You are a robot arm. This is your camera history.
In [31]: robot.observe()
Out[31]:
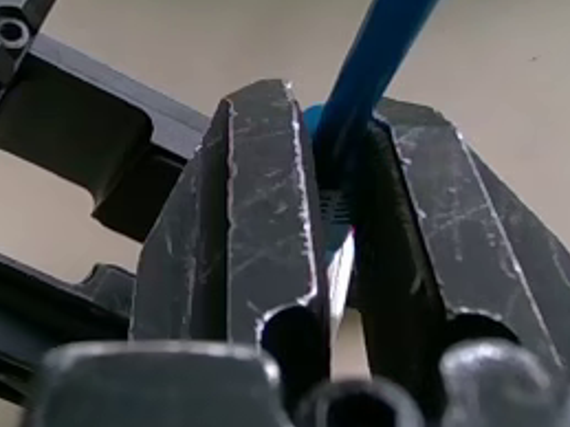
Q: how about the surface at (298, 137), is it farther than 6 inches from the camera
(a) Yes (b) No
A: (b) No
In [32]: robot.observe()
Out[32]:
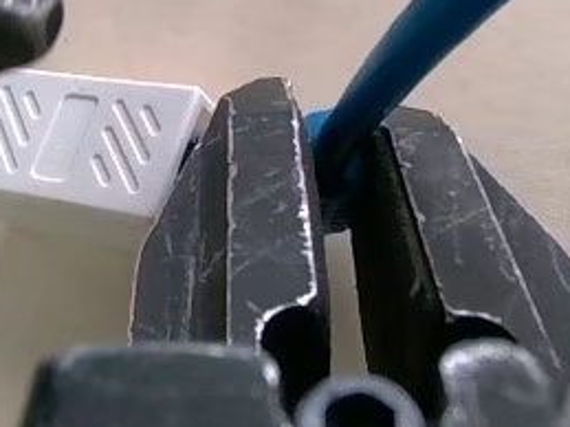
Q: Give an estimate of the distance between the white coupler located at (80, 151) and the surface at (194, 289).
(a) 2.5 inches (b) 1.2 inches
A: (a) 2.5 inches
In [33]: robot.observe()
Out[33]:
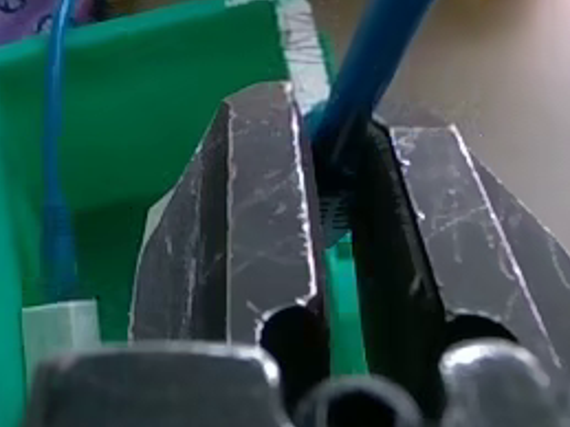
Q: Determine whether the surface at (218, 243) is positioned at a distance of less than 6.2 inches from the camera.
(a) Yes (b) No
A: (a) Yes
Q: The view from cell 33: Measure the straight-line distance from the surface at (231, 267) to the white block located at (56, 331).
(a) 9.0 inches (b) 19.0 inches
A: (a) 9.0 inches
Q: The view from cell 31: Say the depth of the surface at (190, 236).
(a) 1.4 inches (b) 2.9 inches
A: (b) 2.9 inches
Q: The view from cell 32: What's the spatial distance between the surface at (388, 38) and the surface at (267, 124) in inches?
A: 0.6 inches.
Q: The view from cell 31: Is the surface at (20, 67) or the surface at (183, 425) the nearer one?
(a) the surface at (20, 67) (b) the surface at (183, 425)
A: (b) the surface at (183, 425)
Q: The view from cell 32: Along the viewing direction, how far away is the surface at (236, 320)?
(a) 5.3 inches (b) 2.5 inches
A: (b) 2.5 inches
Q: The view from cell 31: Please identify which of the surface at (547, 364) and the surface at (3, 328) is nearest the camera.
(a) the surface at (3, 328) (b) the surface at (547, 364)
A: (b) the surface at (547, 364)
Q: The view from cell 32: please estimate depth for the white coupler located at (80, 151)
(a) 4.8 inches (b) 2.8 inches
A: (a) 4.8 inches
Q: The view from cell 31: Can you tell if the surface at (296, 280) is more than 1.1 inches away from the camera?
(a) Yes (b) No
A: (a) Yes
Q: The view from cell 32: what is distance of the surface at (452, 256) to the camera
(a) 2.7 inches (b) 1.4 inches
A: (a) 2.7 inches
